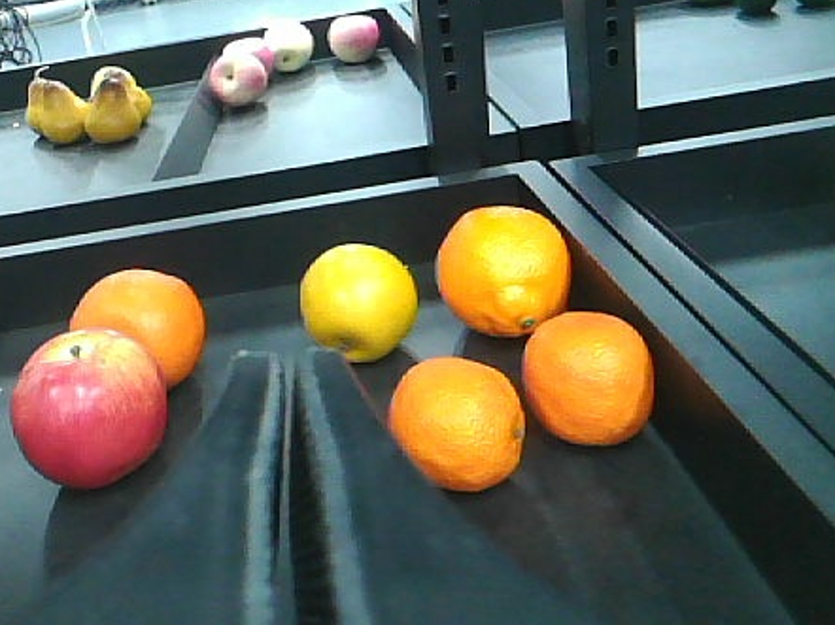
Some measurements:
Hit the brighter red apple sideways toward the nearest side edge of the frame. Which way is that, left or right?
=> left
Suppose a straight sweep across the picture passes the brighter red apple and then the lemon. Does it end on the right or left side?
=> right
